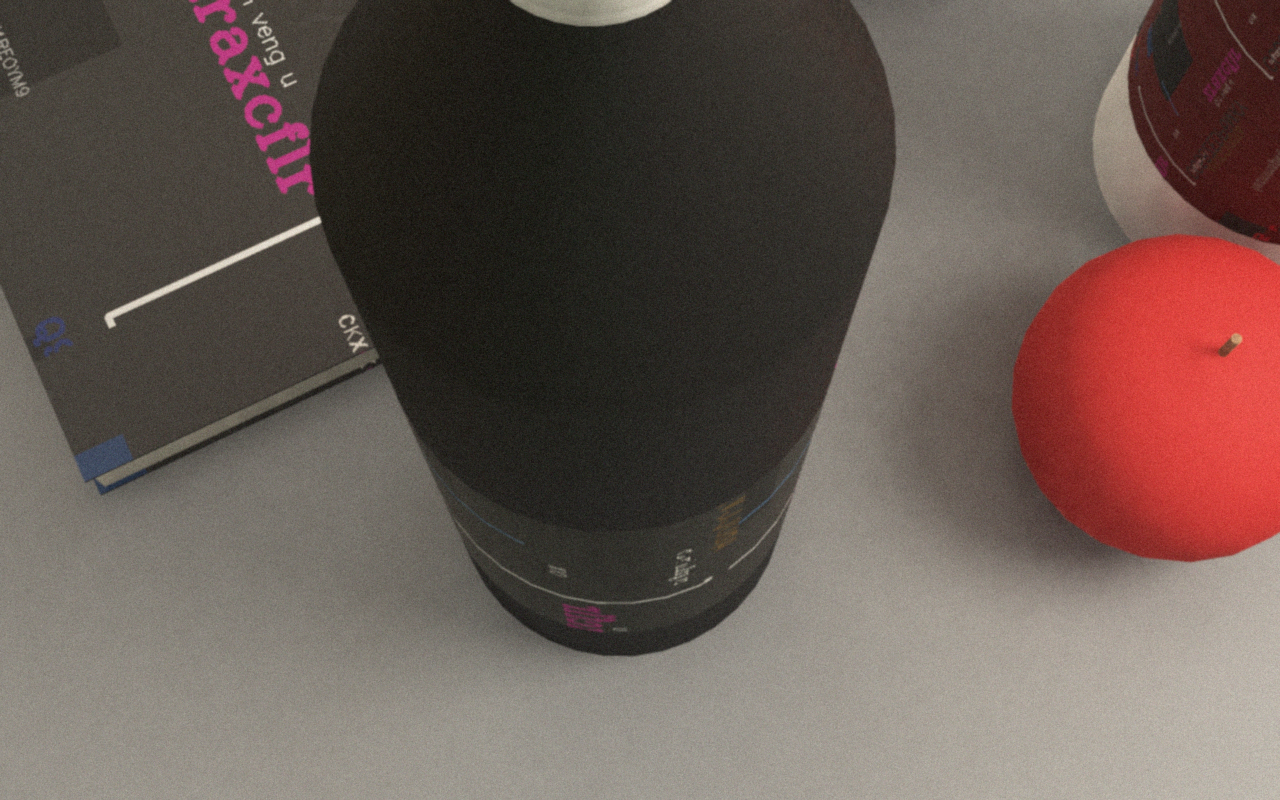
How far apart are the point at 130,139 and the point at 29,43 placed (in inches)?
1.68

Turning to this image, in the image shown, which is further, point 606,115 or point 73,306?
point 73,306

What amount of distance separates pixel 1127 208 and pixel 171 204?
0.26 metres

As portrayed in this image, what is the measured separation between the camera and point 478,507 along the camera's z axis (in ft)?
1.17

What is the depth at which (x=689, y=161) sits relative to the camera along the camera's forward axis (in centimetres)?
23.4

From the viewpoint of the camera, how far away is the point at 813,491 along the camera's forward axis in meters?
0.50

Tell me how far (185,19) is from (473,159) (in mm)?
315

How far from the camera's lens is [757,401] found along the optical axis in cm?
28.0

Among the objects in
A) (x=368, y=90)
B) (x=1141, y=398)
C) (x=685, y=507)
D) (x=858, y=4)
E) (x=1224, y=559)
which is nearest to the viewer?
(x=368, y=90)

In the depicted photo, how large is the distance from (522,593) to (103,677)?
129 mm

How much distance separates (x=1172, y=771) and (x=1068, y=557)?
2.41 inches

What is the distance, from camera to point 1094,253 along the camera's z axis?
51.8 centimetres

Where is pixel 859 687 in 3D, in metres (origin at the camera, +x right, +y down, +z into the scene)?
(0.058, 0.076, 0.484)

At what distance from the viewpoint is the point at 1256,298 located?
43.6 cm

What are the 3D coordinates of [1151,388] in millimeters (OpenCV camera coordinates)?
(120, -3, 431)

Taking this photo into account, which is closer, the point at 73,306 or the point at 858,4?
the point at 73,306

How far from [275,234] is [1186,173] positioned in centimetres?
24.2

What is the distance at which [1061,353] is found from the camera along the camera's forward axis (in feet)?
1.47

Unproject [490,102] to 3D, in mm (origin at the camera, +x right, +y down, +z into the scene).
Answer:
(-19, -37, 229)

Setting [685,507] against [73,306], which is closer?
[685,507]

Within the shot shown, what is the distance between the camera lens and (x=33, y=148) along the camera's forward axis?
51.1 cm

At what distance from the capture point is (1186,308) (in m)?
0.43

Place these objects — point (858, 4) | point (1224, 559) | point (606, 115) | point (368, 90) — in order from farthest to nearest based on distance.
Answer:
point (858, 4)
point (1224, 559)
point (368, 90)
point (606, 115)
